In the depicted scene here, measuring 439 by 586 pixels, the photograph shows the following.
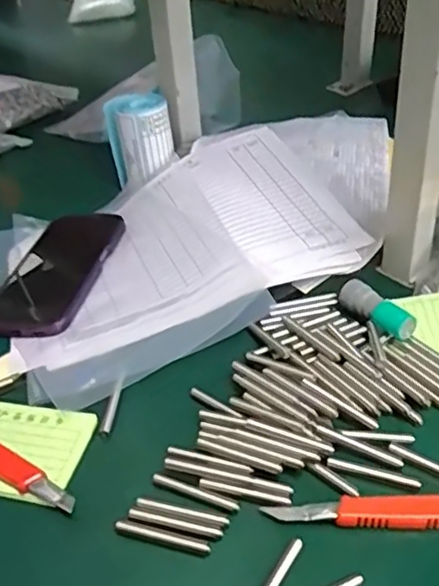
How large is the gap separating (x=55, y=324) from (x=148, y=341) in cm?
8.5

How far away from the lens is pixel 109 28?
1.307m

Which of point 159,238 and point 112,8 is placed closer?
point 159,238

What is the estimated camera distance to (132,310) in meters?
0.532

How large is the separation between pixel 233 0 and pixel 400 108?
3.297 ft

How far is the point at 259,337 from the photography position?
1.611 ft

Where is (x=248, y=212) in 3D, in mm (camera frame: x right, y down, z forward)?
(27, -75, 580)

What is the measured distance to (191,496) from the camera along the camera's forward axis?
399mm

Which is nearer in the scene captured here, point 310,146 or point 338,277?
point 338,277

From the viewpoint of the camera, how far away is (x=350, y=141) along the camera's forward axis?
27.08 inches

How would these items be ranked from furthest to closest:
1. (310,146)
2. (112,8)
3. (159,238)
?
1. (112,8)
2. (310,146)
3. (159,238)

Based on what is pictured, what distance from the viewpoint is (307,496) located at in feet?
1.291

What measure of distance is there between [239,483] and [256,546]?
0.041 meters

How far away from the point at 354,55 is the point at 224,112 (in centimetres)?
23.3

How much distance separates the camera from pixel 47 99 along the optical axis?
3.026ft

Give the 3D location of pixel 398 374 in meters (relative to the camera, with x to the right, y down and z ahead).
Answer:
(0.130, 0.058, 0.453)

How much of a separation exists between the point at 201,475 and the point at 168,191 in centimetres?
33.4

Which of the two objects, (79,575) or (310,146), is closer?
(79,575)

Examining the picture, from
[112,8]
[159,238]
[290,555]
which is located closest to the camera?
[290,555]

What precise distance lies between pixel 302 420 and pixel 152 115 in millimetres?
360

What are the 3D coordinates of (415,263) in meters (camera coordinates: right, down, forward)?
(0.168, -0.025, 0.534)

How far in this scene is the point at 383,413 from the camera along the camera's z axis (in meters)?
0.432

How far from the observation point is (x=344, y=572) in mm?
354
